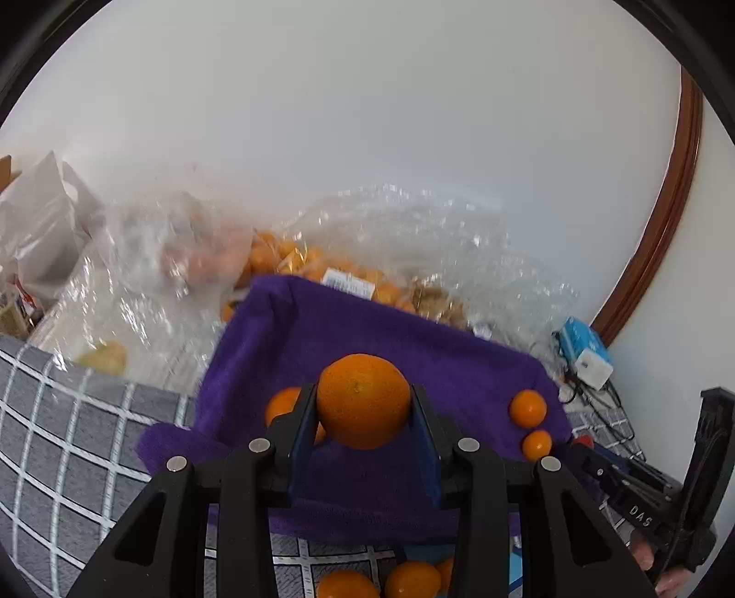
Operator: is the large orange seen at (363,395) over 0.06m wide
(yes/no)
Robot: no
